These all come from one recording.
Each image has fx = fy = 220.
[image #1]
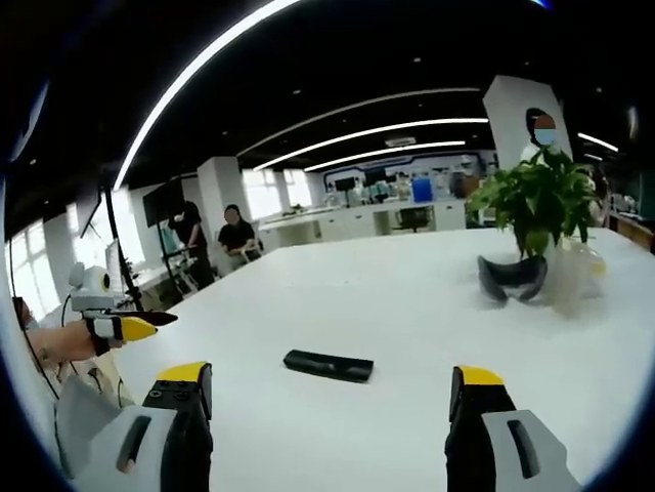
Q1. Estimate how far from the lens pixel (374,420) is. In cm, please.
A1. 20.5

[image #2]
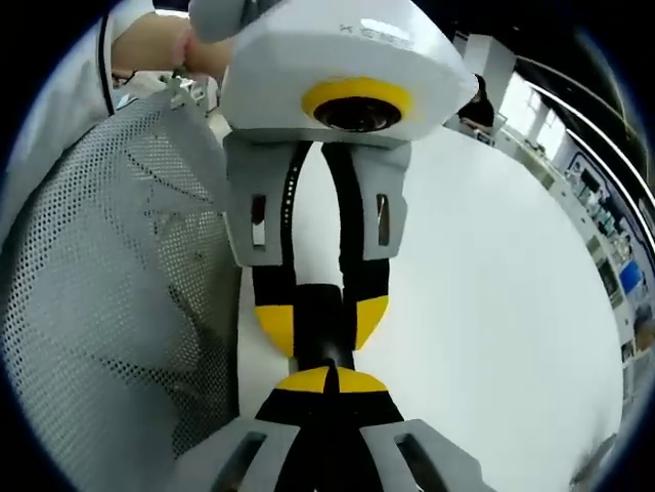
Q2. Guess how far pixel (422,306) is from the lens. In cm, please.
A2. 17.8

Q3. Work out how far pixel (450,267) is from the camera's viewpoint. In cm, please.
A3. 21.0

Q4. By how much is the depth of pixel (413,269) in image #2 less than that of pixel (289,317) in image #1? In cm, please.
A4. 29.8

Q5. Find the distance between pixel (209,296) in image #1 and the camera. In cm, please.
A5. 75.2

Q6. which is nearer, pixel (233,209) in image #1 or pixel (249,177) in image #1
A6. pixel (233,209) in image #1

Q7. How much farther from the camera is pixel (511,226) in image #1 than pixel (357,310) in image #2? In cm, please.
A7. 22.3

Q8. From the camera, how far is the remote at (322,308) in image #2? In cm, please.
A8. 15.6

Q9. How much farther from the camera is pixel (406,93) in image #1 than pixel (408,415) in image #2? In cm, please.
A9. 218.8

